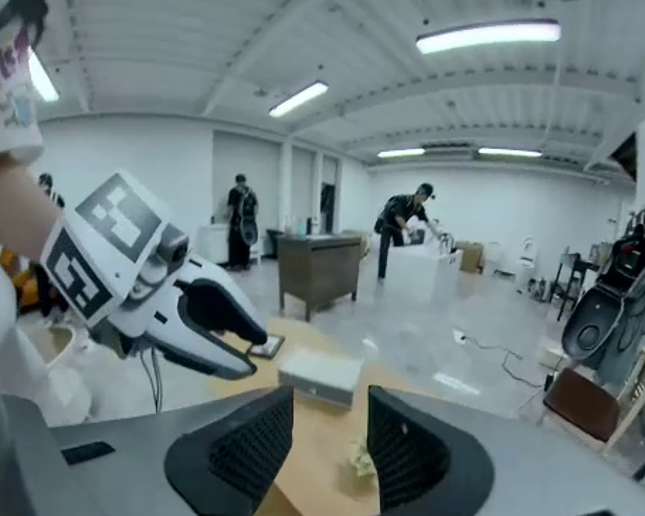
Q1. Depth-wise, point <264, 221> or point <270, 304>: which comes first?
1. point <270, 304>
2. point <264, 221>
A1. 1. point <270, 304>

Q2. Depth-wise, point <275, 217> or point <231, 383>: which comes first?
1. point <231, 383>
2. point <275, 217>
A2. 1. point <231, 383>

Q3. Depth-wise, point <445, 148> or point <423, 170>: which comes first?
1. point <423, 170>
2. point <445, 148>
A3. 2. point <445, 148>

